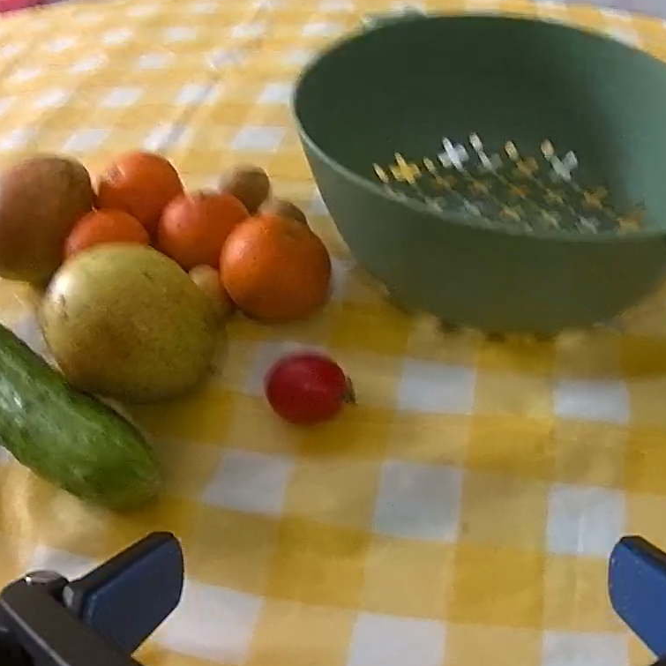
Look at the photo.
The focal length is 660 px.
- the cucumber depth from viewpoint (meters): 0.21
- the red cherry tomato aperture needed (meters): 0.03
- the green bowl vs the red cherry tomato farther: green bowl
- straight-line distance the red cherry tomato at pixel <307, 388> to the green bowl at pixel <601, 169> (meters): 0.21
